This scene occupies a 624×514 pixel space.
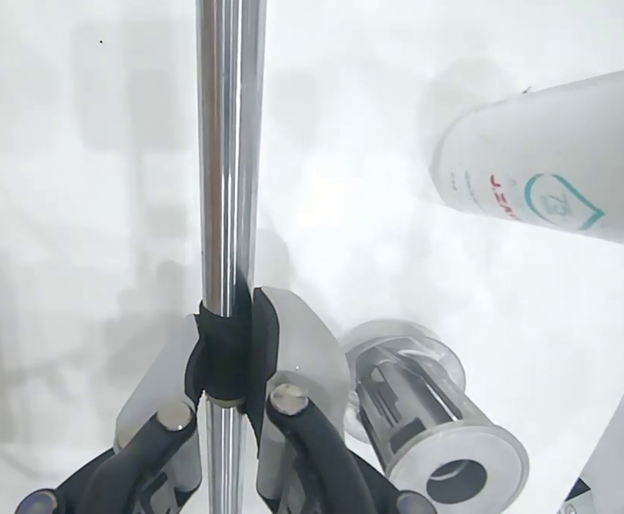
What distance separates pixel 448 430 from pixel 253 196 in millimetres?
92

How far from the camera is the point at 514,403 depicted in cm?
19.5

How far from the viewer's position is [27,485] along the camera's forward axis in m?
0.170

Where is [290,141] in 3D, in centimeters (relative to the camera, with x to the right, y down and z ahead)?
(-0.9, -4.4, 14.9)

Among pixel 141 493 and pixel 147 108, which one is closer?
pixel 141 493

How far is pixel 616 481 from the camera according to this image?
3.217 feet

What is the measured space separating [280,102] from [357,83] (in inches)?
1.17

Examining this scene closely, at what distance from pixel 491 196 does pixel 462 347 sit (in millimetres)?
80

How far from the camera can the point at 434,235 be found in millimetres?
167

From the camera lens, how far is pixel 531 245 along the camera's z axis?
0.175 meters

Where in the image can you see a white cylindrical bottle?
(576, 164)

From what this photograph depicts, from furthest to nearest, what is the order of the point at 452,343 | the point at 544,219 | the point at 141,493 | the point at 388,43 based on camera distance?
the point at 452,343
the point at 388,43
the point at 544,219
the point at 141,493

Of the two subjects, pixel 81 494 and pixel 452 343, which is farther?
pixel 452 343

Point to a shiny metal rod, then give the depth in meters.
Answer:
(229, 125), 0.091 meters

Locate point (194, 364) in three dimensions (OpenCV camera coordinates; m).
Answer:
(-0.032, 0.030, 0.095)

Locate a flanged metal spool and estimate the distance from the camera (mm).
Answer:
(438, 424), 120 mm

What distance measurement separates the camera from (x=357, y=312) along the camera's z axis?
17.1cm

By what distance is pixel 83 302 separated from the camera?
0.498 feet

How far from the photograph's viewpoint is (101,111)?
0.445ft

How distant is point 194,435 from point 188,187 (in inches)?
3.99
